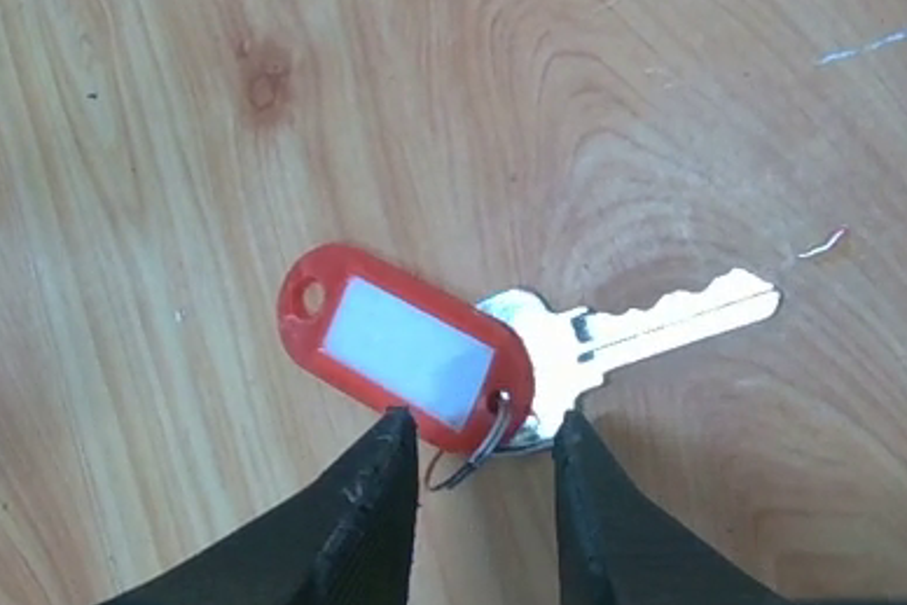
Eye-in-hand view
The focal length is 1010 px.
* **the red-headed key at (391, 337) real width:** 0.022 m
